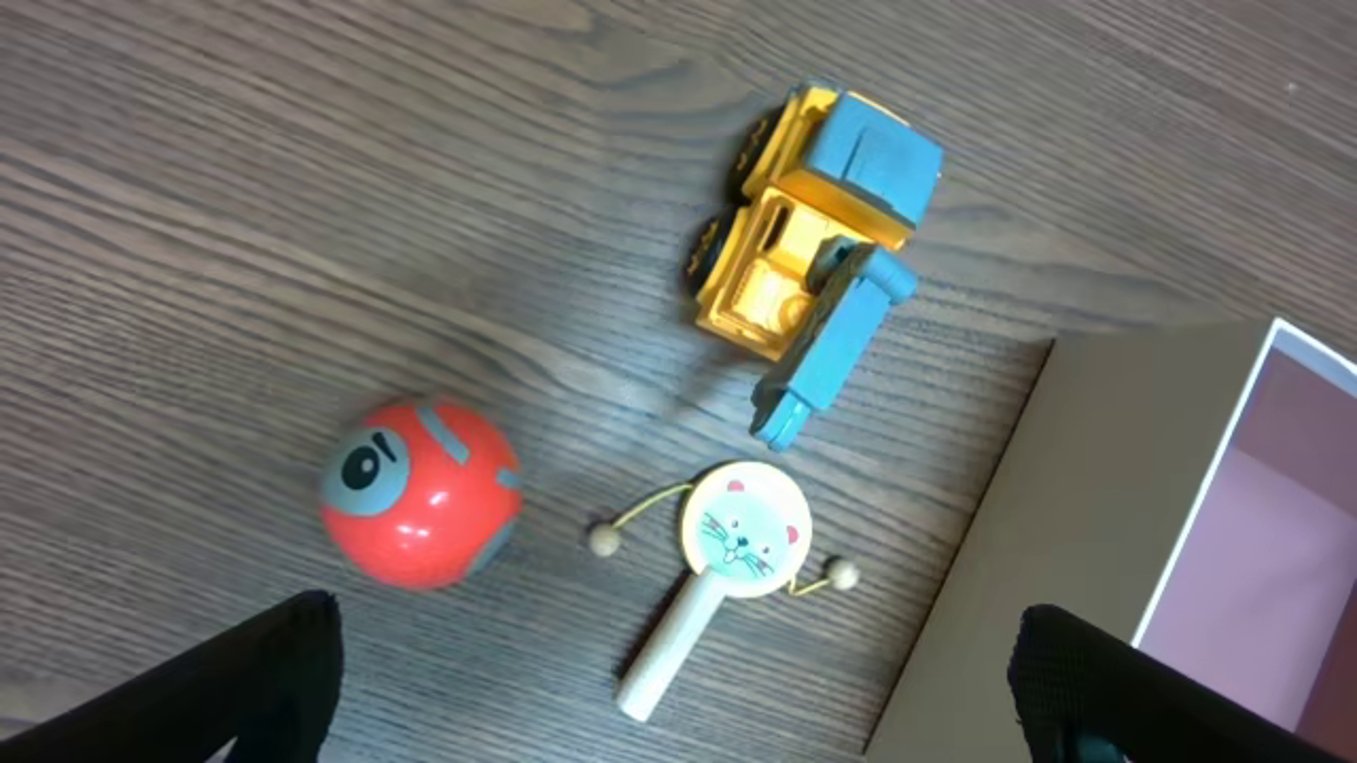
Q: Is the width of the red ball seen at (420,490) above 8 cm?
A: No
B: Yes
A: A
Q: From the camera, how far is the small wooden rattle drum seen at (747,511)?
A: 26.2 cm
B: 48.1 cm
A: A
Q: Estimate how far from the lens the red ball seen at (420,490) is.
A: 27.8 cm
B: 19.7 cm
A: B
